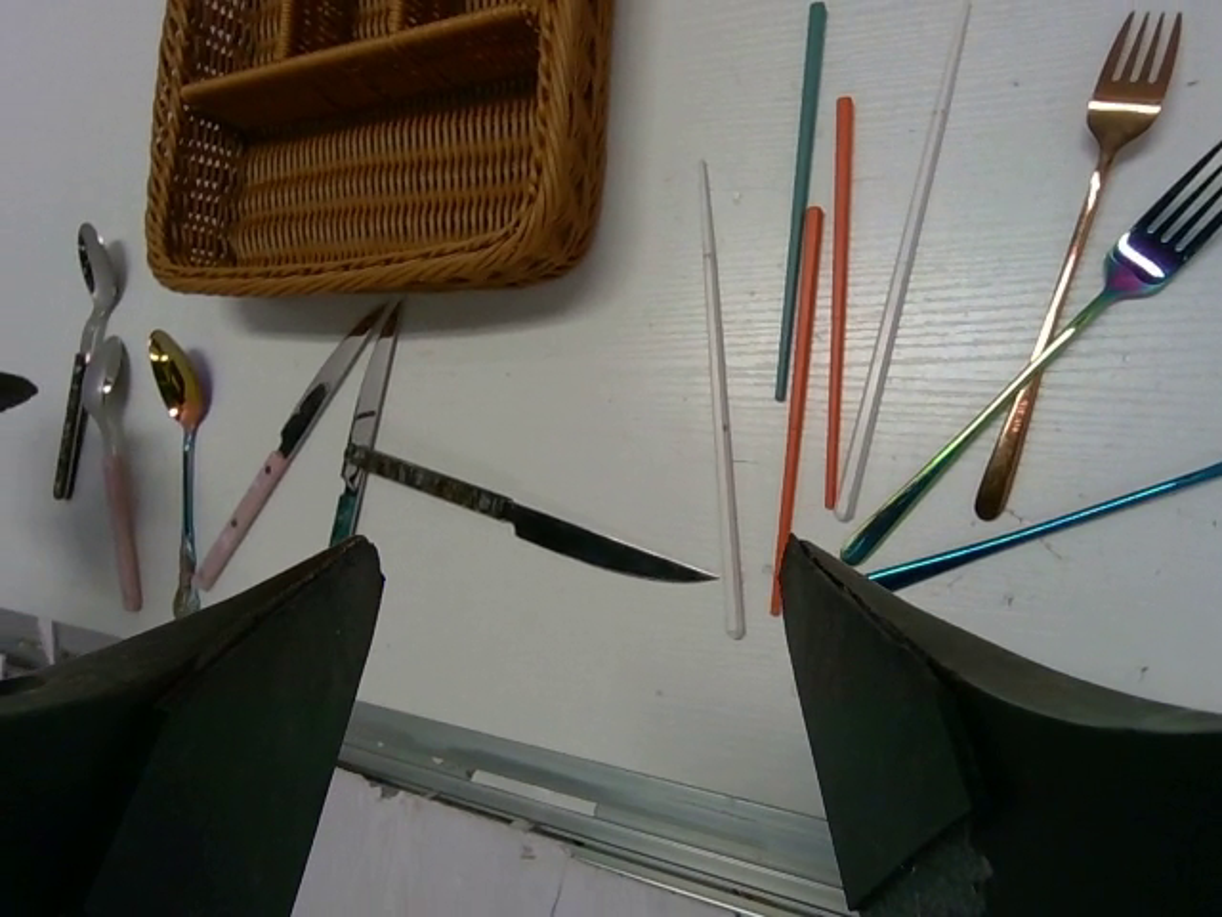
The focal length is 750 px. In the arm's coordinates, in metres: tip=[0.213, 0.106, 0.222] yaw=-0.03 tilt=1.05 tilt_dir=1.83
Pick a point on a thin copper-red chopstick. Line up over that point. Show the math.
Thin copper-red chopstick: pixel (812, 234)
Spot straight below the gripper: (801, 548)
Error right in the picture ≈ 0.009 m
Error up in the picture ≈ 0.144 m
Picture right, in the arm's axes = (cos(yaw), sin(yaw)) = (cos(-0.03), sin(-0.03)) = (1.000, -0.030)
Picture up, in the arm's axes = (-sin(yaw), cos(yaw)) = (0.030, 1.000)
Move = error right × picture right + error up × picture up = 0.009 × (1.000, -0.030) + 0.144 × (0.030, 1.000) = (0.013, 0.144) m
Target = tip + move = (0.213, 0.106) + (0.013, 0.144) = (0.226, 0.250) m
Length of the move = √(0.013² + 0.144²) = 0.145 m
Lined up already (within 0.02 m)? 0.145 ≥ 0.02, so no
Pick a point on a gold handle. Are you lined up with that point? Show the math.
Gold handle: pixel (1003, 463)
Spot straight below the gripper: (801, 548)
Error right in the picture ≈ 0.083 m
Error up in the picture ≈ 0.036 m
Picture right, in the arm's axes = (cos(yaw), sin(yaw)) = (cos(-0.03), sin(-0.03)) = (1.000, -0.030)
Picture up, in the arm's axes = (-sin(yaw), cos(yaw)) = (0.030, 1.000)
Move = error right × picture right + error up × picture up = 0.083 × (1.000, -0.030) + 0.036 × (0.030, 1.000) = (0.084, 0.034) m
Target = tip + move = (0.213, 0.106) + (0.084, 0.034) = (0.297, 0.140) m
Length of the move = √(0.084² + 0.034²) = 0.091 m
Lined up (within 0.02 m)? 0.091 ≥ 0.02, so no
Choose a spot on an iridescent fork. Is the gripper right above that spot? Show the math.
Iridescent fork: pixel (1142, 262)
Spot straight below the gripper: (801, 548)
Error right in the picture ≈ 0.135 m
Error up in the picture ≈ 0.111 m
Picture right, in the arm's axes = (cos(yaw), sin(yaw)) = (cos(-0.03), sin(-0.03)) = (1.000, -0.030)
Picture up, in the arm's axes = (-sin(yaw), cos(yaw)) = (0.030, 1.000)
Move = error right × picture right + error up × picture up = 0.135 × (1.000, -0.030) + 0.111 × (0.030, 1.000) = (0.138, 0.107) m
Target = tip + move = (0.213, 0.106) + (0.138, 0.107) = (0.351, 0.213) m
Length of the move = √(0.138² + 0.107²) = 0.175 m
Lined up (within 0.02 m)? 0.175 ≥ 0.02, so no
